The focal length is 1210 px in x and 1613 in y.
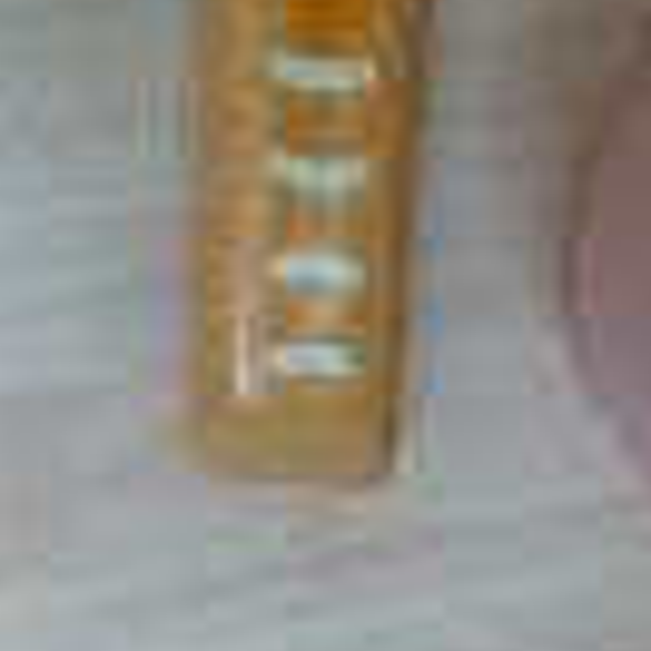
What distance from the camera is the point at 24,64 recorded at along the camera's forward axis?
26.9cm

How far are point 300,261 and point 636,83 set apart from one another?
8.8 centimetres

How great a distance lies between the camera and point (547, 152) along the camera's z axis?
0.287 metres

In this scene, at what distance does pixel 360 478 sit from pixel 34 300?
81mm

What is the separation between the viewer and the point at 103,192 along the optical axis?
10.88 inches

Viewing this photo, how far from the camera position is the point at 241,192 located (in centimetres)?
25.6

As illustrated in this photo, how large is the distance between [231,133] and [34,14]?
0.165 ft

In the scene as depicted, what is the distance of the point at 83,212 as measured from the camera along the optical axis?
0.908 feet

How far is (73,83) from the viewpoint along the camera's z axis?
0.889ft

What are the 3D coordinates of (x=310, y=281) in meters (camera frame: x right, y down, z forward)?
(-0.003, -0.007, 0.259)

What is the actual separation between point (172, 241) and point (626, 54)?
4.29 inches

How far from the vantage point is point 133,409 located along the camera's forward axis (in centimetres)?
28.7

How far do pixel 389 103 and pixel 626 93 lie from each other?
0.066 m

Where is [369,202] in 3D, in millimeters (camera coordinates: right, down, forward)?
(9, -19, 257)

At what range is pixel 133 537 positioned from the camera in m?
0.293

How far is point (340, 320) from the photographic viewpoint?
261 mm

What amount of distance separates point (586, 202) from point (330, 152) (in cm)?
6.9

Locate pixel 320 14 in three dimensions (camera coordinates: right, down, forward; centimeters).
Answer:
(-0.1, -4.7, 24.7)
